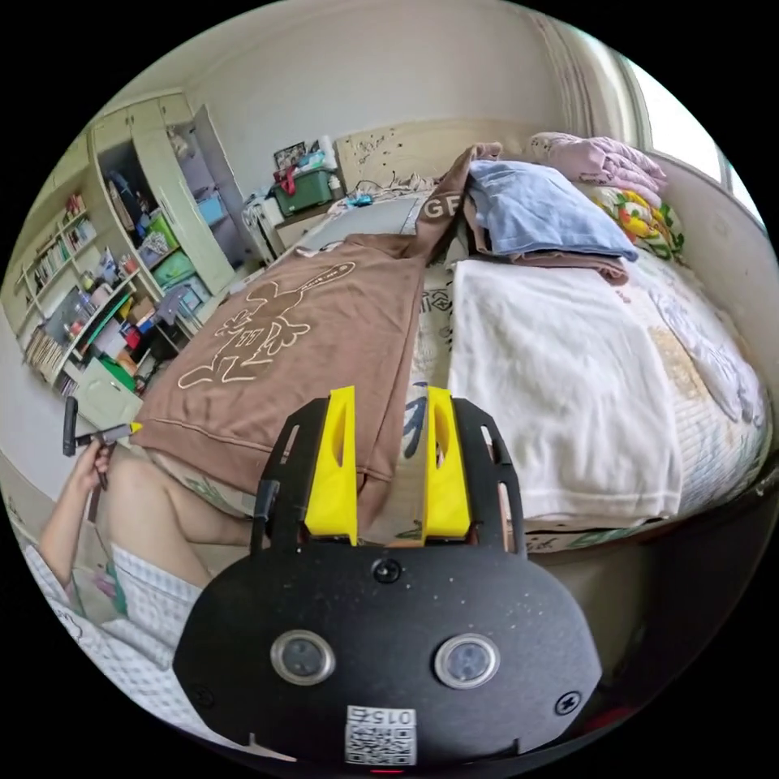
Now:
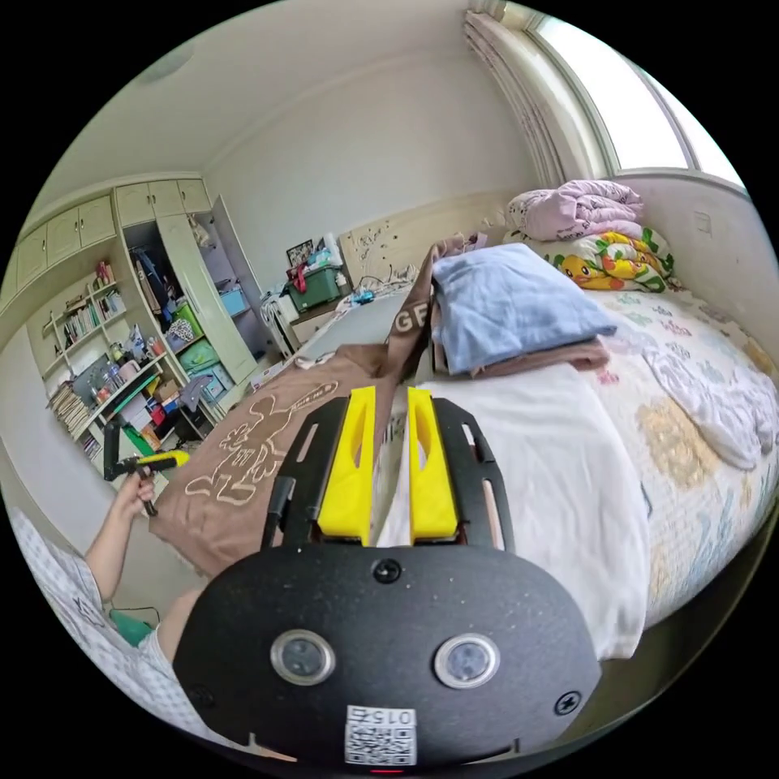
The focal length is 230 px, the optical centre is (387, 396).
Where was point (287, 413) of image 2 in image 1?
[298, 292]
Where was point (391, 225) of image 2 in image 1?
[396, 134]
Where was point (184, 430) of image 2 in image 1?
[160, 350]
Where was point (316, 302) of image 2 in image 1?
[304, 205]
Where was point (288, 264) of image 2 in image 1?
[275, 168]
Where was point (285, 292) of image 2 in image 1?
[270, 195]
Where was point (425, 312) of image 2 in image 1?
[457, 203]
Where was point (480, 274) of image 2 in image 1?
[525, 177]
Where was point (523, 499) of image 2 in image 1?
[583, 353]
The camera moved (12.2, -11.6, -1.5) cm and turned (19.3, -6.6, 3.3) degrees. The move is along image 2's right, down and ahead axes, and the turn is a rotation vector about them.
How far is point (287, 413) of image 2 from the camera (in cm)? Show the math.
In image 1: (298, 292)
Lens distortion: too large to triangulate
Depth by eye ≈ 66.3 cm
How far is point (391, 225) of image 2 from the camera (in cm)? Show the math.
In image 1: (396, 134)
Lens distortion: too large to triangulate
Depth by eye ≈ 209.5 cm
